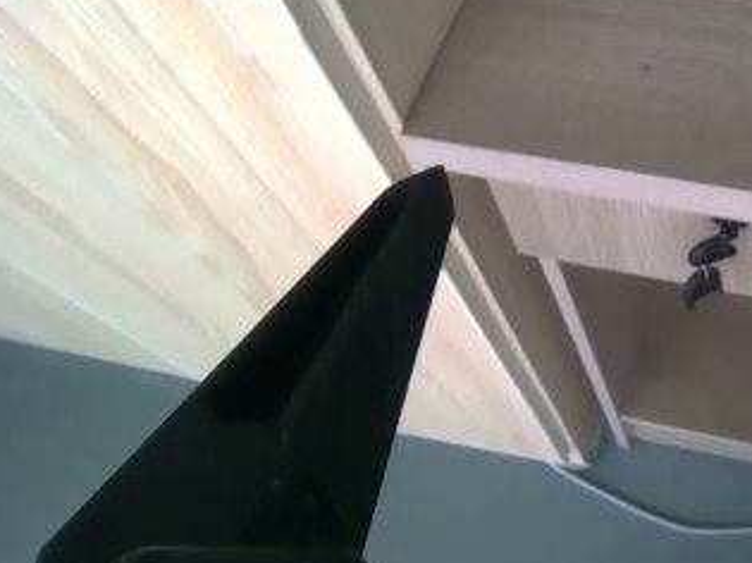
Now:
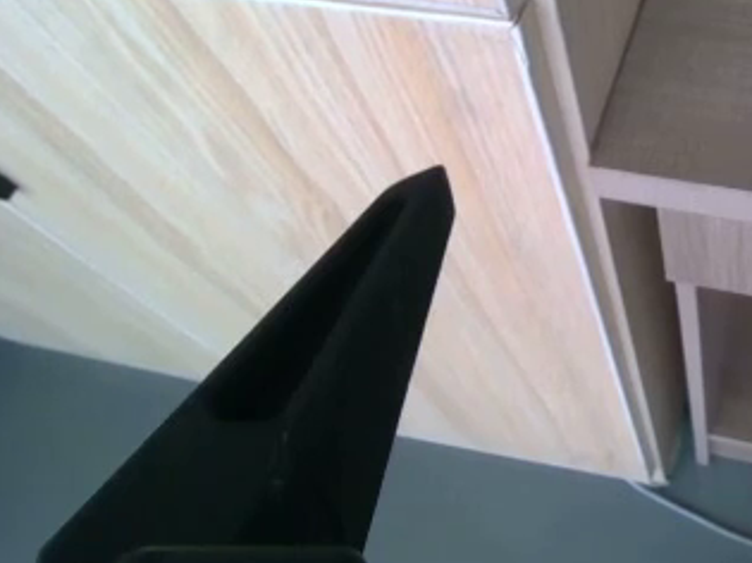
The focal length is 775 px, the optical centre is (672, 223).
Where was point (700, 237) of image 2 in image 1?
[534, 208]
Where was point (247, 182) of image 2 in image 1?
[93, 153]
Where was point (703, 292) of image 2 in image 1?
[566, 267]
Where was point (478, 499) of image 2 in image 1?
[402, 482]
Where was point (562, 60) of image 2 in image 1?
[344, 28]
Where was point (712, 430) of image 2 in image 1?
[624, 412]
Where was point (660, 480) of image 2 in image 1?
[578, 462]
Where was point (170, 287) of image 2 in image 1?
[62, 264]
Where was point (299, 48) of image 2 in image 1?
[94, 16]
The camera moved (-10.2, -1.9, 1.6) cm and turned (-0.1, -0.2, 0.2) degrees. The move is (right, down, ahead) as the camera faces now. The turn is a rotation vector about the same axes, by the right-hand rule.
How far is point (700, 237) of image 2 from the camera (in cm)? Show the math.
Same point in image 1: (534, 208)
Lens distortion: small
Without the rotation = (534, 208) rotated by (0.1, 0.2, -0.2) degrees = (537, 207)
Shift in x = 537 − 700 = -163 px
Pixels from centre = 537 − 672 = -135 px
Depth = (focal length × move right − pixels from centre × move ahead) / shift = (775 × (-10.2) − (-135) × 1.6) / (-163) = (-7905 − (-216)) / (-163) = -7689 / (-163) = 47.2 cm
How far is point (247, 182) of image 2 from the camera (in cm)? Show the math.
Same point in image 1: (93, 153)
Lens distortion: too large to triangulate
Depth ≈ 45.3 cm
